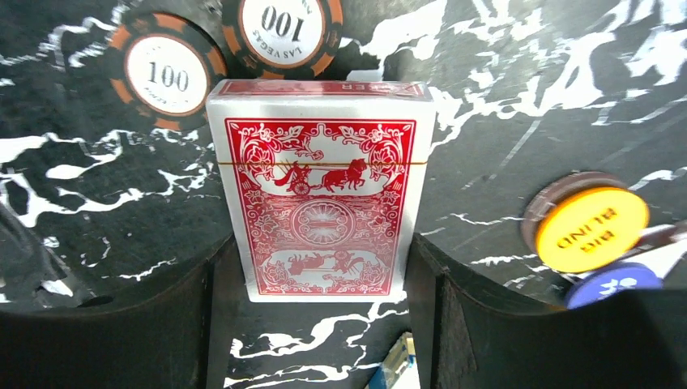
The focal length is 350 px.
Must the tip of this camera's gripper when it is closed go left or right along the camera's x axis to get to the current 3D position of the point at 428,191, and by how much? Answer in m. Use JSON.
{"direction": "right", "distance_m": 0.045}

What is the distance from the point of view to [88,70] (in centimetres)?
12.2

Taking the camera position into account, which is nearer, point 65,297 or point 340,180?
point 340,180

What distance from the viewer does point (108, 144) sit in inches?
5.42

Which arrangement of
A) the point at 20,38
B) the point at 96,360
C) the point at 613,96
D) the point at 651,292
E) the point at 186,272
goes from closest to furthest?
the point at 651,292 < the point at 96,360 < the point at 186,272 < the point at 20,38 < the point at 613,96

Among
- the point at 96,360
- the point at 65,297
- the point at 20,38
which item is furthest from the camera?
the point at 65,297

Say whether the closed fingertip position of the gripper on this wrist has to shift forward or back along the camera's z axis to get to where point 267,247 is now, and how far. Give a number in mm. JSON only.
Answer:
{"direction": "back", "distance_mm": 21}

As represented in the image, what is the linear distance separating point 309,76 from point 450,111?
5.6 cm

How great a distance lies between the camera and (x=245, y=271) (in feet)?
0.443

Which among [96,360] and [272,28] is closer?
[96,360]

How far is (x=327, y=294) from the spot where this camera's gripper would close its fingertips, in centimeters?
2.3

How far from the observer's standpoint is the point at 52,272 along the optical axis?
0.173 metres

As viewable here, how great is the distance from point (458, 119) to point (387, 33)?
44 millimetres

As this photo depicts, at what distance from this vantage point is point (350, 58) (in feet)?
0.411

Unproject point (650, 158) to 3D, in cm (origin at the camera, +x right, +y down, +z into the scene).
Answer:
(13.6, -1.8, 15.4)

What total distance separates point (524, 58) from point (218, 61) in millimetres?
110

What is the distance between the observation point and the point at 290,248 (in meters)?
0.129

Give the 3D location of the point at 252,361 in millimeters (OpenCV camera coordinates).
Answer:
(-58, 103, 221)

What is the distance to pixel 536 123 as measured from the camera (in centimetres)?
14.2

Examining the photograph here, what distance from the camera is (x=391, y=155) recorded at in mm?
107

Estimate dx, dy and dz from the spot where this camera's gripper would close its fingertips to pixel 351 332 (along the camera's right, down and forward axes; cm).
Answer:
(1.2, 6.3, 6.1)

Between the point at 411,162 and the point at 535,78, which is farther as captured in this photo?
the point at 535,78

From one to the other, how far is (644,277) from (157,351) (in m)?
0.224

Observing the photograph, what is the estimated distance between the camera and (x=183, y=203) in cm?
15.4

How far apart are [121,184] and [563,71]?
0.182 meters

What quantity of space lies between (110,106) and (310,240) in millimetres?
90

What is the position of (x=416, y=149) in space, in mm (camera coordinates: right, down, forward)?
(22, -15, 106)
